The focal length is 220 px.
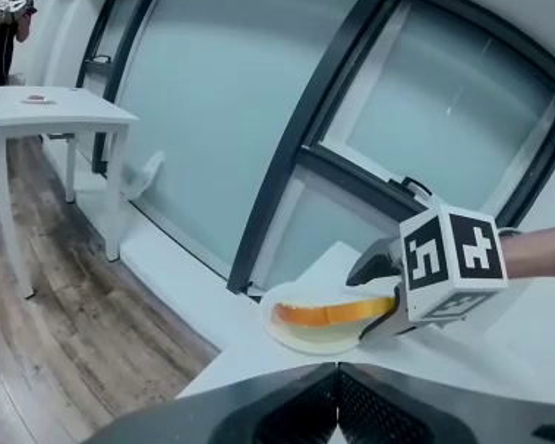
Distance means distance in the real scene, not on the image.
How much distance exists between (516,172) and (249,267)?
4.172 feet

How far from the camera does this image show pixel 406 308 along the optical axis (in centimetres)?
19.5

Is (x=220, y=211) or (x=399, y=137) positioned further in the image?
(x=220, y=211)

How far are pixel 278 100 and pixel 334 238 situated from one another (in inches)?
26.00

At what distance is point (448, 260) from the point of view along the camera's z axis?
0.120 meters

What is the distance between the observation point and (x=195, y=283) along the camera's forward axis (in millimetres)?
1170

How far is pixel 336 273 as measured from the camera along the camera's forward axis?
43.1 centimetres

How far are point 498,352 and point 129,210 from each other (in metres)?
2.047

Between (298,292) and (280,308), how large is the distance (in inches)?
2.49

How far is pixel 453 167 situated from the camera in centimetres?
65.8

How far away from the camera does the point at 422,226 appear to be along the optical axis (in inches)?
6.07

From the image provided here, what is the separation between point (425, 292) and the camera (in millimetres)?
137

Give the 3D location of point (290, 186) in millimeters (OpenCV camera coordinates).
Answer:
(56, -157, 989)

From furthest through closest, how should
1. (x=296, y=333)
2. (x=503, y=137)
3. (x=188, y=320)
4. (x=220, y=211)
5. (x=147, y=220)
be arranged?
(x=147, y=220)
(x=220, y=211)
(x=188, y=320)
(x=503, y=137)
(x=296, y=333)

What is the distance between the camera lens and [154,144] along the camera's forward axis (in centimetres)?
139.8

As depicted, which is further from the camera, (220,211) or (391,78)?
(220,211)

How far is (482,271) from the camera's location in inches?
4.40

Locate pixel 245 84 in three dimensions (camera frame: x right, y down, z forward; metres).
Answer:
(-0.175, -0.654, 1.014)

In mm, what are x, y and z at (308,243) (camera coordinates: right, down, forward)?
(141, 102, 1025)

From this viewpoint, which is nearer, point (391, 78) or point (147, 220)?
point (391, 78)

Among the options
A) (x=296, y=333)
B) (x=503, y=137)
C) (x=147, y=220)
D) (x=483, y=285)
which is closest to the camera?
(x=483, y=285)

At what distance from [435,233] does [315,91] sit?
31.72 inches

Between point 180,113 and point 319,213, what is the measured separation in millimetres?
991
